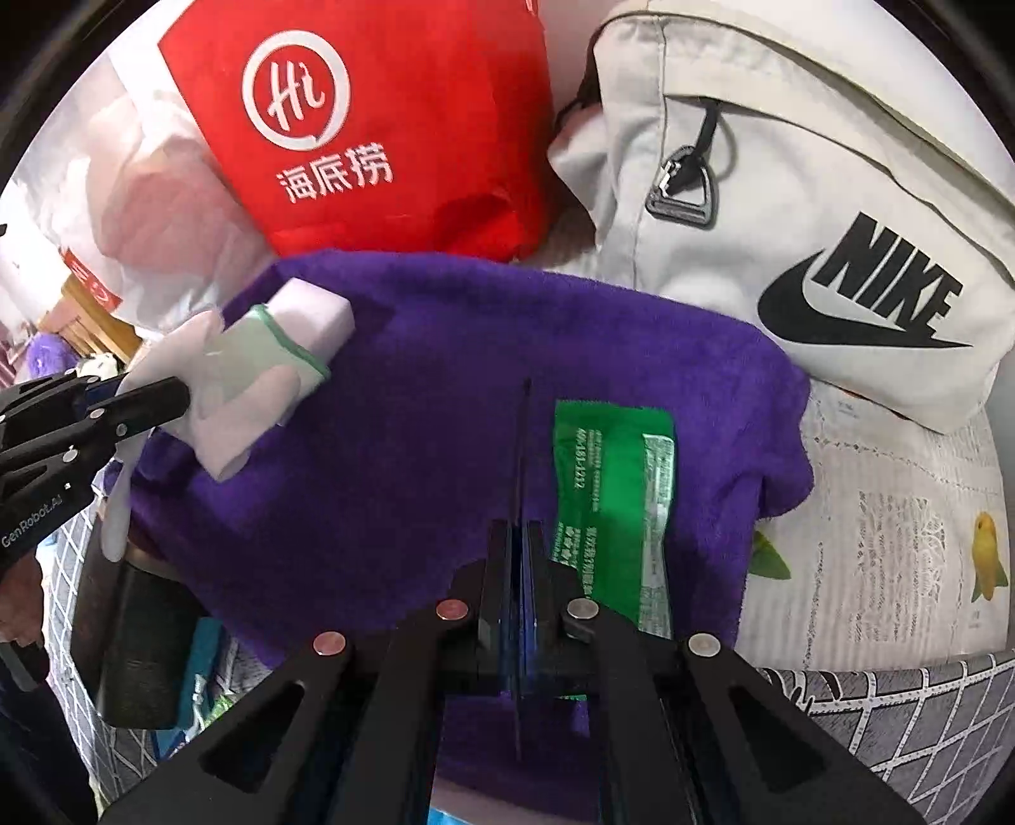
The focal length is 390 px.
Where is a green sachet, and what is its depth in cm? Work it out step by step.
Pixel: (615, 456)
Opposite edges: (557, 517), (667, 520)
Apparent size = √((667 − 557)² + (520 − 517)²) = 110 px
Actual size ≈ 4.4 cm
Depth = focal length × actual size / apparent size = 390 × 4.4 / 110 = 15.6 cm
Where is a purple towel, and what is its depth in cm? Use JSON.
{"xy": [354, 511], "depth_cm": 17.0}
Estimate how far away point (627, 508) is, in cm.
15.0
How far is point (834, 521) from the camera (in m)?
0.138
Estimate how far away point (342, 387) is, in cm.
20.7
